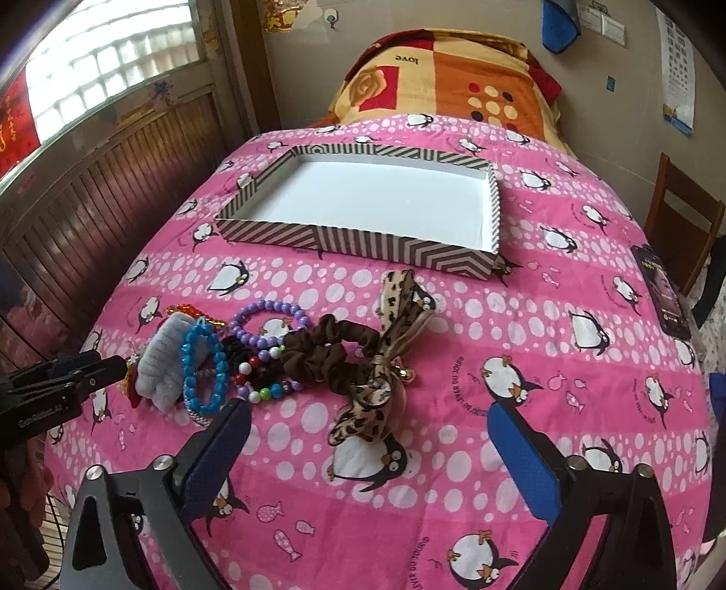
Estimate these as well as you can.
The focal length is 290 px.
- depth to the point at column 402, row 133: 47.3 cm.
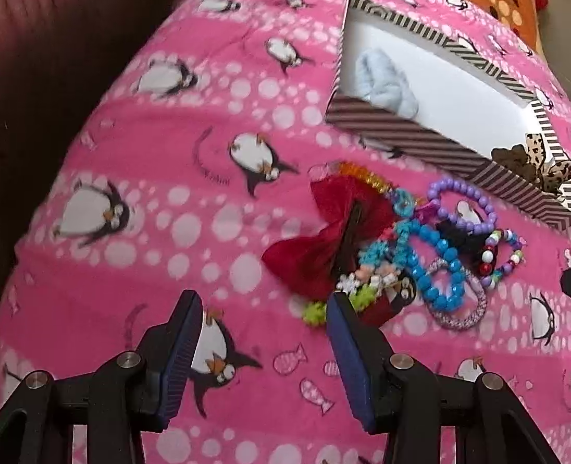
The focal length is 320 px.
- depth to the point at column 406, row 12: 39.3 cm.
